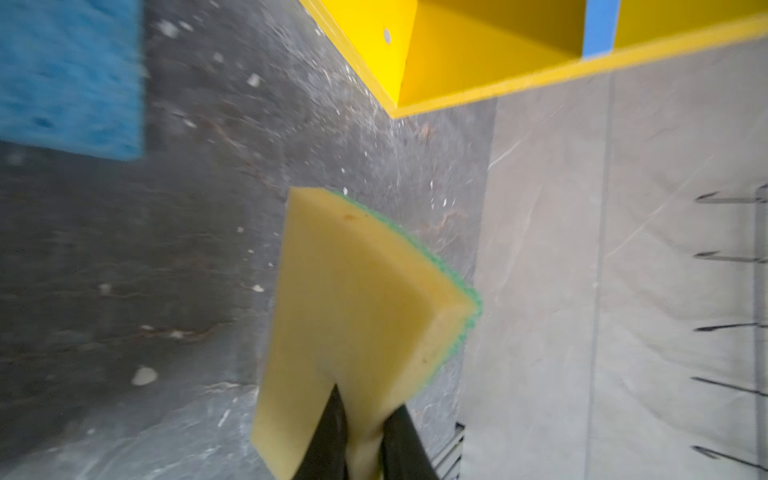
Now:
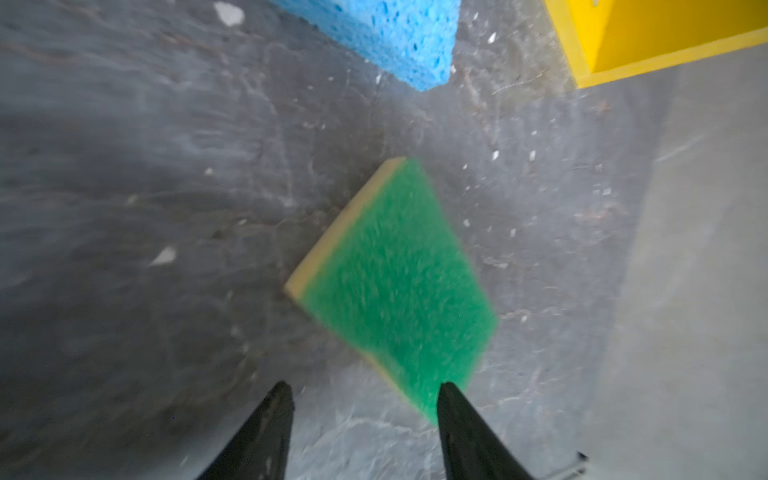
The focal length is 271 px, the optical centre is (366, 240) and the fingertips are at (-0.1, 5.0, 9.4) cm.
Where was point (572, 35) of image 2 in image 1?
[367, 71]
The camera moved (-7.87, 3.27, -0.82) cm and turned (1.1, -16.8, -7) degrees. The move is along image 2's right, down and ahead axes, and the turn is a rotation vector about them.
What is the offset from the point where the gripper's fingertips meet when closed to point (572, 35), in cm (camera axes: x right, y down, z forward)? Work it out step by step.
Match in image 1: (367, 71)
Lens distortion: small
Corrected for the turn = (367, 71) rotated by (-1.1, 16.8, 7) degrees = (470, 75)
Shift in x = 470 - 572 = -102 px
Pixels from centre = 470 - 366 = 104 px
Depth = (focal length * move right - pixels from centre * move ahead) / shift = (271 * (-7.87) - 104 * (-0.82)) / (-102) = (-2132.77 - (-85.28)) / (-102) = -2047.49 / (-102) = 20.1 cm
Right of the camera: about 15.4 cm
Down from the camera: about -14.4 cm
From the fingertips = (right, down, depth) - fingertips = (15.4, -14.4, 20.1) - (-0.1, 5.0, 9.4) = (15.5, -19.4, 10.7) cm
Would the fingertips close on that exact spot? no
